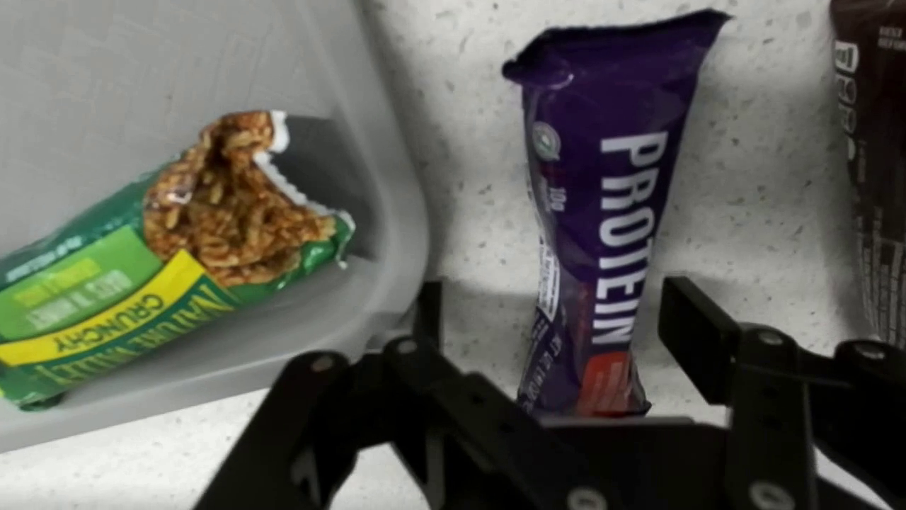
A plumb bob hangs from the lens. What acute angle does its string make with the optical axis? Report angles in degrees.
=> 35
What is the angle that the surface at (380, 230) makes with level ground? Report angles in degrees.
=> 49
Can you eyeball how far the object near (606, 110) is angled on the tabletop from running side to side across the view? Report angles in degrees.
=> 89
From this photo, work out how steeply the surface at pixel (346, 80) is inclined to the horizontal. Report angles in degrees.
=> 2
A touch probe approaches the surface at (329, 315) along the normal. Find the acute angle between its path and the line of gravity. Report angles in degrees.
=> 40
